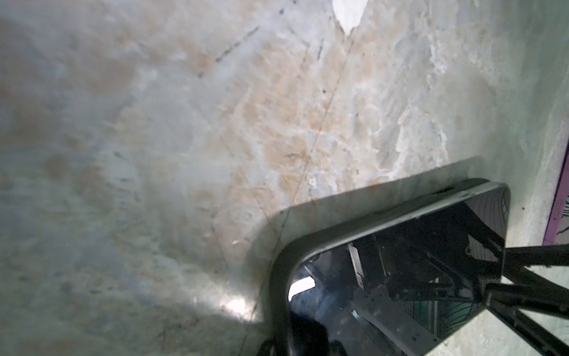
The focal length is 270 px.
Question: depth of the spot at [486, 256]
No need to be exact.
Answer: 14 cm.

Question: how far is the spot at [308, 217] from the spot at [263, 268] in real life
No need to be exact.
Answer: 2 cm.

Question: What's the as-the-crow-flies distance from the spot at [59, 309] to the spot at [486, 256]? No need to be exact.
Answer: 18 cm.

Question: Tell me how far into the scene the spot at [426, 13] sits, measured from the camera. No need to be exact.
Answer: 12 cm.

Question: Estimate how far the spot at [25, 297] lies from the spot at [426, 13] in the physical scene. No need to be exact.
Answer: 16 cm.

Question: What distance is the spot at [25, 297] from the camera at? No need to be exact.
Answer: 6 cm.

